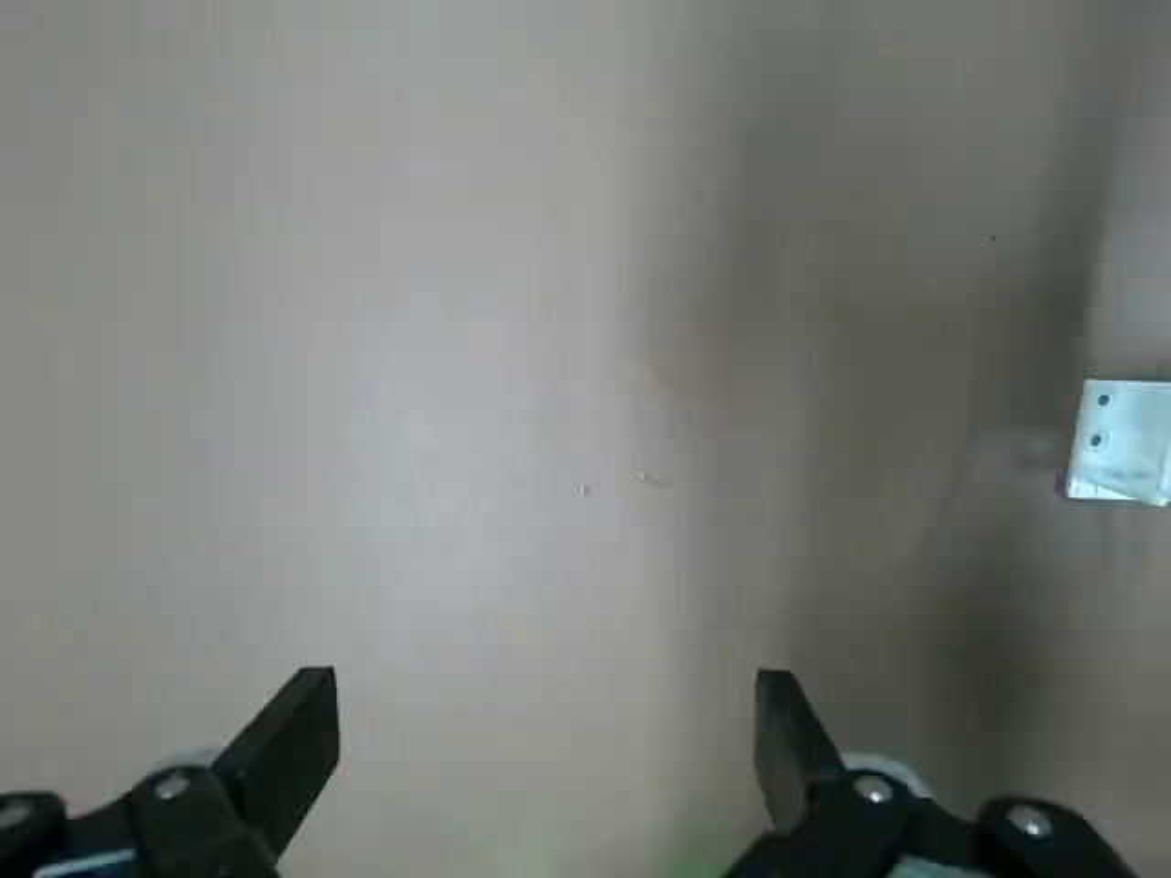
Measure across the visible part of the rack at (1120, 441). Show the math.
Physical size ≈ 10.2 cm
Edges: (1113, 502), (1117, 382)
Apparent size = sqrt((1117 - 1113)^2 + (502 - 382)^2) = 120 px
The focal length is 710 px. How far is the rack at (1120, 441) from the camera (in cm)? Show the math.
Depth = focal length * physical size / apparent size = 710 * 10.2 / 120 = 60.3 cm
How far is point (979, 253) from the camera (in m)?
0.555
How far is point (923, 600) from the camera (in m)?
0.620
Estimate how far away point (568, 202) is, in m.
0.544
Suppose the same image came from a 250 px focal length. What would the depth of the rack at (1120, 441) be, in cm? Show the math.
Depth = focal length * physical size / apparent size = 250 * 10.2 / 120 = 21.2 cm
